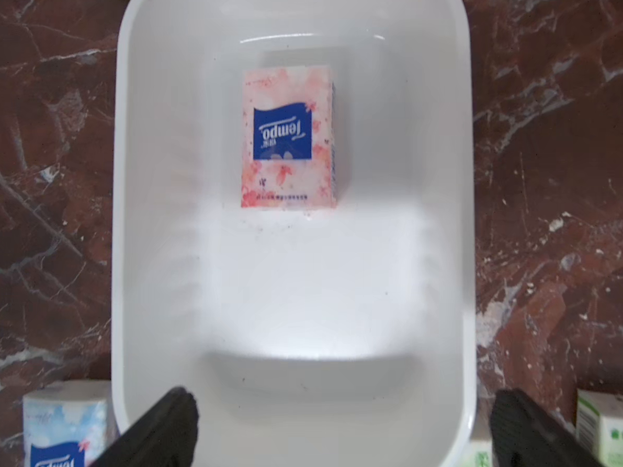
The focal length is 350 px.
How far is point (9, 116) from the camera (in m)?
0.239
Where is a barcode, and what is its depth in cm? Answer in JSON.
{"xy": [583, 419], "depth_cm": 20.1}
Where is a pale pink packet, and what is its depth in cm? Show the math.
Pixel: (287, 180)
Opposite edges: (244, 137), (332, 137)
Span in the image = 332 - 244 = 88 px
Actual span: about 4.9 cm
Depth = focal length * actual span / span in the image = 350 * 4.9 / 88 = 19.5 cm
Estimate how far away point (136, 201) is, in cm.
17.0
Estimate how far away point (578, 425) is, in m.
0.205
